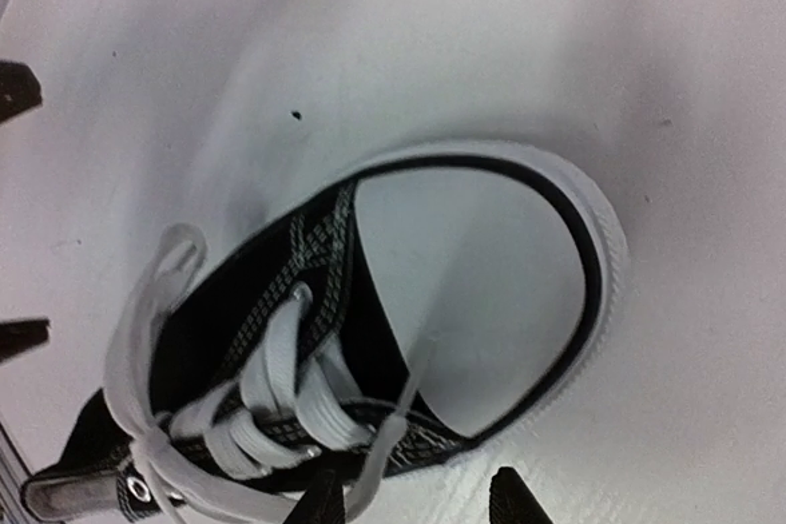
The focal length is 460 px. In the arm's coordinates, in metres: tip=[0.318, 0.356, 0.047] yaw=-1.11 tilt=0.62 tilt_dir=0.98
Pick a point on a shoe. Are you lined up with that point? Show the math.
Shoe: pixel (411, 313)
Where the gripper would land, going straight down: (444, 465)
Offset right in the image ≈ -0.005 m
Offset up in the image ≈ 0.038 m
Image right, in the arm's axes = (cos(yaw), sin(yaw)) = (cos(-1.11), sin(-1.11)) = (0.445, -0.896)
Image up, in the arm's axes = (-sin(yaw), cos(yaw)) = (0.896, 0.445)
Move = offset right × image right + offset up × image up = -0.005 × (0.445, -0.896) + 0.038 × (0.896, 0.445) = (0.032, 0.021) m
Target = tip + move = (0.318, 0.356) + (0.032, 0.021) = (0.350, 0.377) m
Distance to move = √(0.032² + 0.021²) = 0.038 m
Lined up (within 0.02 m)? 0.038 ≥ 0.02, so no
